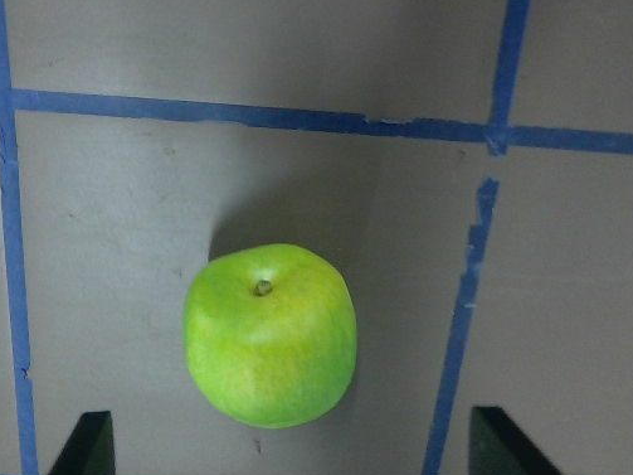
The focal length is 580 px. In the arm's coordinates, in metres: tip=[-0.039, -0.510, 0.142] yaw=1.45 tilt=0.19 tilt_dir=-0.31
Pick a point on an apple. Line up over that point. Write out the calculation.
Apple: pixel (268, 309)
Spot straight below the gripper: (280, 273)
Error right in the picture ≈ -0.005 m
Error up in the picture ≈ -0.009 m
Picture right, in the arm's axes = (cos(yaw), sin(yaw)) = (cos(1.45), sin(1.45)) = (0.121, 0.993)
Picture up, in the arm's axes = (-sin(yaw), cos(yaw)) = (-0.993, 0.121)
Move = error right × picture right + error up × picture up = -0.005 × (0.121, 0.993) + (-0.009) × (-0.993, 0.121) = (0.008, -0.006) m
Target = tip + move = (-0.039, -0.510) + (0.008, -0.006) = (-0.031, -0.516) m
Length of the move = √(0.008² + (-0.006)²) = 0.010 m
Already lined up (within 0.02 m)? 0.010 < 0.02, so yes
